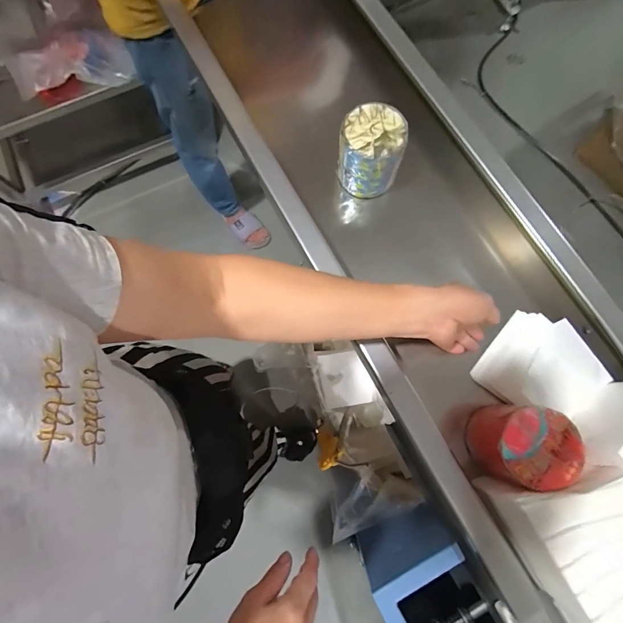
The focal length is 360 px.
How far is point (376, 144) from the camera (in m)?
0.46
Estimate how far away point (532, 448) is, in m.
0.37
